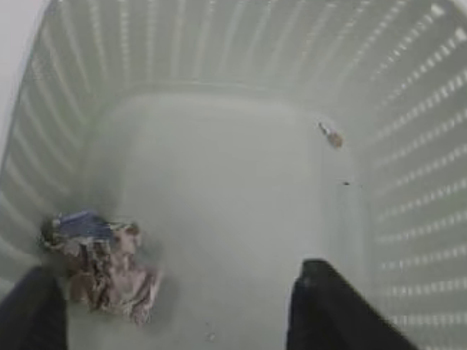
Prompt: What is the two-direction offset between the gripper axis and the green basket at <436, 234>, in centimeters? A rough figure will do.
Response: right 10, then down 6

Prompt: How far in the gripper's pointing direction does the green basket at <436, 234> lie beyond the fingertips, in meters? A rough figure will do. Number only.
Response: 0.11

